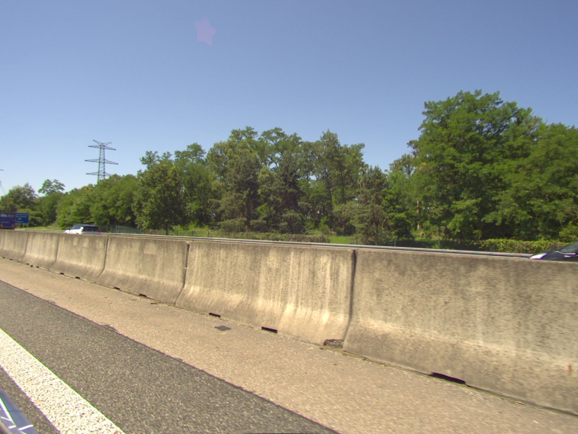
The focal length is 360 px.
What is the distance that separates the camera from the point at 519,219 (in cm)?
4851

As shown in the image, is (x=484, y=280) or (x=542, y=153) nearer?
(x=484, y=280)

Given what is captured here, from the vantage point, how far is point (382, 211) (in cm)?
5945

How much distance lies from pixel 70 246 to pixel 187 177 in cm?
7074

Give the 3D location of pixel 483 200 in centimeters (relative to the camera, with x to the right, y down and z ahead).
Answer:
(2880, -236, 5390)

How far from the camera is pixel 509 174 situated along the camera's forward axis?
50.8 m

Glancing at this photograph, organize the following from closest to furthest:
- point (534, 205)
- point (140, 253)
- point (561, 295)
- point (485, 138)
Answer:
point (561, 295) → point (140, 253) → point (534, 205) → point (485, 138)

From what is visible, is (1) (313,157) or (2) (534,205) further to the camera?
(1) (313,157)

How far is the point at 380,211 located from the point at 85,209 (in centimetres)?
6048

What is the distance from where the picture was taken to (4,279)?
9.10 meters

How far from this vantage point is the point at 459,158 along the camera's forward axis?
5840 cm

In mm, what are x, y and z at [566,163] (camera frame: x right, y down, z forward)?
(35876, -6684, 47227)

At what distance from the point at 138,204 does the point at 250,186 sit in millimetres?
20589

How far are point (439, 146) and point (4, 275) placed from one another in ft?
182

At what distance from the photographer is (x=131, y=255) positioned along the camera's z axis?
26.1ft

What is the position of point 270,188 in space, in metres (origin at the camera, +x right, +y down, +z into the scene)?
(-3.96, -6.12, 78.51)

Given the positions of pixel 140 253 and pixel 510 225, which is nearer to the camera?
pixel 140 253

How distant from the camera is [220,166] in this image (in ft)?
259

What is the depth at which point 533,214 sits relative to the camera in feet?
162

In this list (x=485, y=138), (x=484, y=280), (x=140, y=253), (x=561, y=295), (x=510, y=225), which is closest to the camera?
(x=561, y=295)

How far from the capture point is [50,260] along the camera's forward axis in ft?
37.0

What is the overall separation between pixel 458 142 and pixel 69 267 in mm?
57277

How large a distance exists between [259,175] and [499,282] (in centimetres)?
7215
